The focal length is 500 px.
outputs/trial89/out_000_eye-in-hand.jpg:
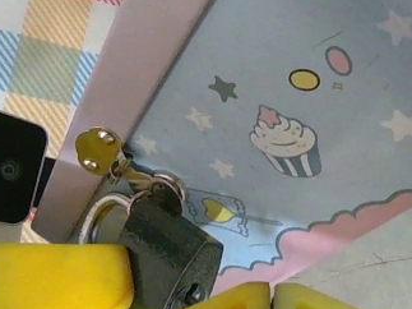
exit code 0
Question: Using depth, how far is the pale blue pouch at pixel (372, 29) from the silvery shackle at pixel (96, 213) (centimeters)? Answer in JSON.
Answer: {"value_cm": 9.3}

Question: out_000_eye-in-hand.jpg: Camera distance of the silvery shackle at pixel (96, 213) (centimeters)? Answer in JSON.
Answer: {"value_cm": 15.0}

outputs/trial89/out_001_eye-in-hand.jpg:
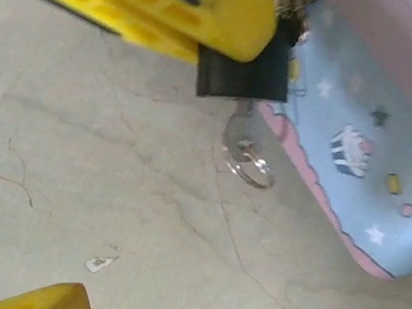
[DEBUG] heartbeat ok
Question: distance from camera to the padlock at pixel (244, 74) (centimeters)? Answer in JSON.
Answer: {"value_cm": 15.0}

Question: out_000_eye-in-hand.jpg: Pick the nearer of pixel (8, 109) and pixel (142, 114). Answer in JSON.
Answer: {"value": "pixel (142, 114)"}

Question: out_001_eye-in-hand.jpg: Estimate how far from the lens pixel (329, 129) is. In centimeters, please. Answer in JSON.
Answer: {"value_cm": 17.5}

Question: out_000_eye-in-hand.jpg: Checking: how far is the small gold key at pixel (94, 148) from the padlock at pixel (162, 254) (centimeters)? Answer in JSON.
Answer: {"value_cm": 3.6}

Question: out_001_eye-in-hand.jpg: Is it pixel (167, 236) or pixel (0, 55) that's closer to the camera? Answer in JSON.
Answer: {"value": "pixel (167, 236)"}

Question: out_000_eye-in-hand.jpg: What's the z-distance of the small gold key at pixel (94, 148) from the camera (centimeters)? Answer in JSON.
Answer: {"value_cm": 14.2}

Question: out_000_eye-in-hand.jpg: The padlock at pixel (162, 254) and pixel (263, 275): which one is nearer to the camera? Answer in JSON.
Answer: {"value": "padlock at pixel (162, 254)"}

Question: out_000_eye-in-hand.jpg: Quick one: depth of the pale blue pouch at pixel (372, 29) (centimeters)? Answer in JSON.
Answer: {"value_cm": 10.2}

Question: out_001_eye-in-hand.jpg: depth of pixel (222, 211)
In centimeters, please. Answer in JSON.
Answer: {"value_cm": 20.9}

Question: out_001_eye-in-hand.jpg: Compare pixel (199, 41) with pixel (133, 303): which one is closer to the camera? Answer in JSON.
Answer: {"value": "pixel (199, 41)"}

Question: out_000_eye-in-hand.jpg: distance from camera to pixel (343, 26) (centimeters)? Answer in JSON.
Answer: {"value_cm": 10.2}

